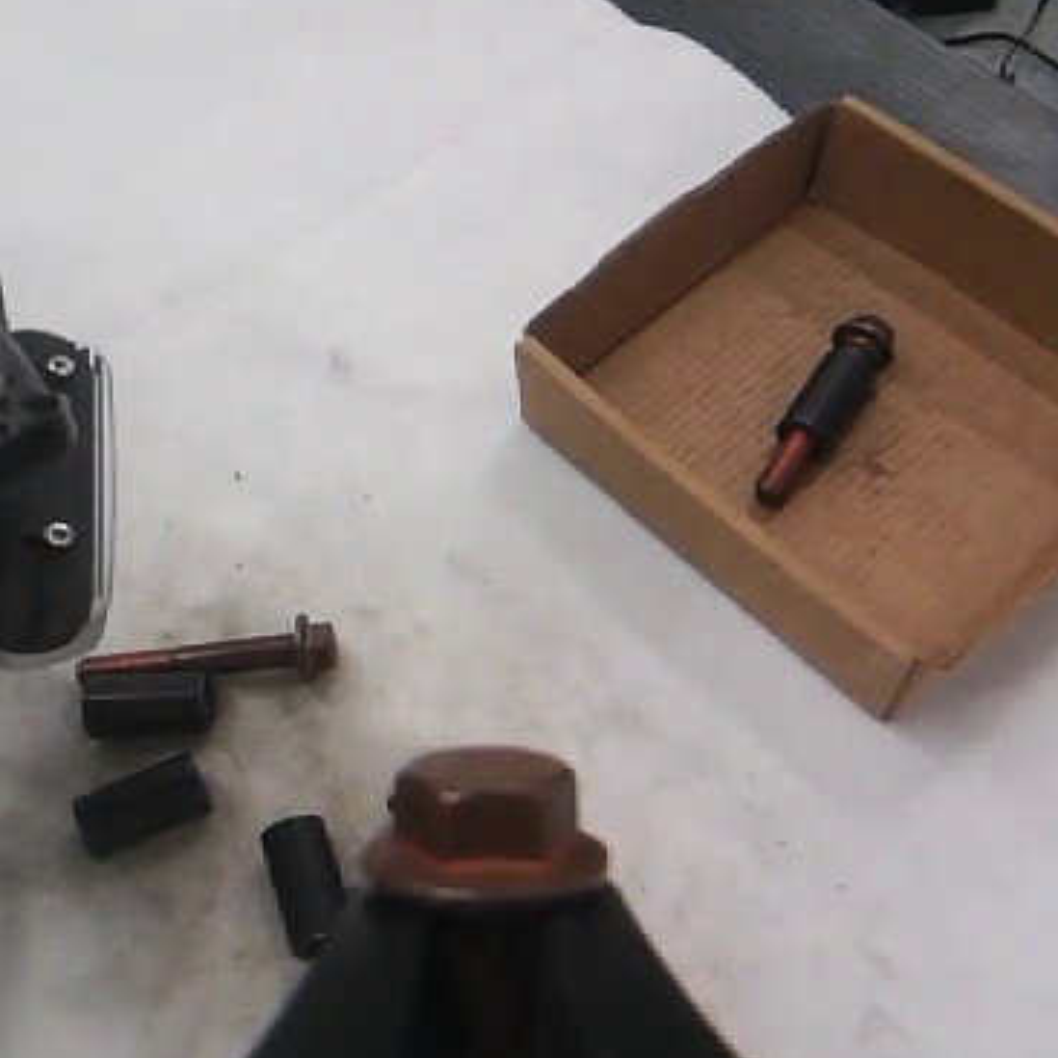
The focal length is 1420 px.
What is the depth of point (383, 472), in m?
0.45
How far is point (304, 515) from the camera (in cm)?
44.3
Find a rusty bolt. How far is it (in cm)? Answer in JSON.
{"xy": [487, 816], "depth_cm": 11.0}
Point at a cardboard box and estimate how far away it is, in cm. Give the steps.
Pixel: (1050, 383)
Edges: (704, 570), (1022, 199)
Apparent span = √((1022 − 704)² + (570 − 199)²) = 489 px
Actual span ≈ 15.8 cm
Distance = focal length × actual span ÷ apparent span = 1420 × 15.8 ÷ 489 = 45.9 cm
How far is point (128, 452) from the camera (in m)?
0.46
